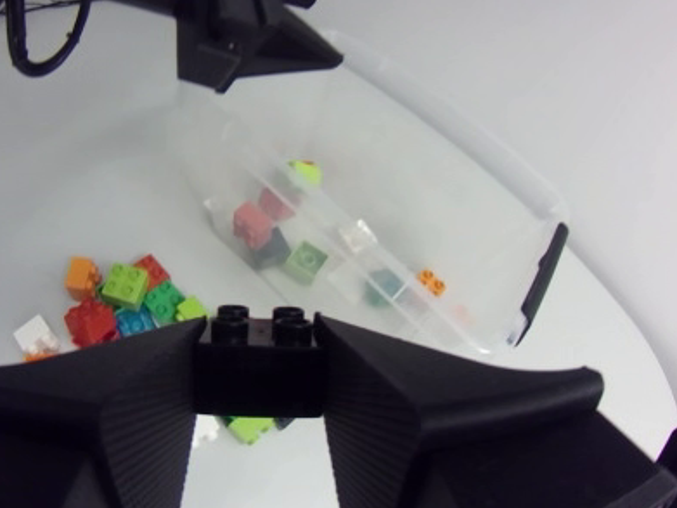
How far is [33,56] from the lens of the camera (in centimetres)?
46.2

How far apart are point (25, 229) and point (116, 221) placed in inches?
4.23

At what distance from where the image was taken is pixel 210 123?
0.233 meters

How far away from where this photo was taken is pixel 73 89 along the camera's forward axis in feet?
1.450

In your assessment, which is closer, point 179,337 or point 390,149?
point 179,337

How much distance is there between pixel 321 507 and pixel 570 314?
0.402 metres

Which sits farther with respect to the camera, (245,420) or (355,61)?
(355,61)

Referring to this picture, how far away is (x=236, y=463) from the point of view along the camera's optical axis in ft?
0.918

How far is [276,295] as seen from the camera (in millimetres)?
371

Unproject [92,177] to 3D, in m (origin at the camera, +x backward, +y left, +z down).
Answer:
(-0.376, 0.275, -0.084)

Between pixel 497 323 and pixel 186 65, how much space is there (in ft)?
0.716

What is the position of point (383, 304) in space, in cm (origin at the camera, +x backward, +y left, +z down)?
(-24.4, -2.8, 3.1)

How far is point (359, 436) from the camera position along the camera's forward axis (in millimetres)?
68

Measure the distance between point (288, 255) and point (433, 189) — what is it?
0.516 ft

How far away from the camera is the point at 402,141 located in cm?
35.9

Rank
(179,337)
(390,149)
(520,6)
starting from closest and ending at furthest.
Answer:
(179,337)
(390,149)
(520,6)

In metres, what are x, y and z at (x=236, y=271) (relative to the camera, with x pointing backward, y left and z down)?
(-0.372, 0.098, 0.017)

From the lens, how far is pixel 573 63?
413mm

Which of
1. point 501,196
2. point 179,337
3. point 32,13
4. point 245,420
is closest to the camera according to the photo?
point 179,337

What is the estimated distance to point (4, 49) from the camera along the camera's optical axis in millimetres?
454

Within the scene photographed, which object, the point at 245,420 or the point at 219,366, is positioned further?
the point at 245,420

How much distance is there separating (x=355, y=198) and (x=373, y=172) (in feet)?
0.138

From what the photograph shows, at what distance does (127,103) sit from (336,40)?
0.312m
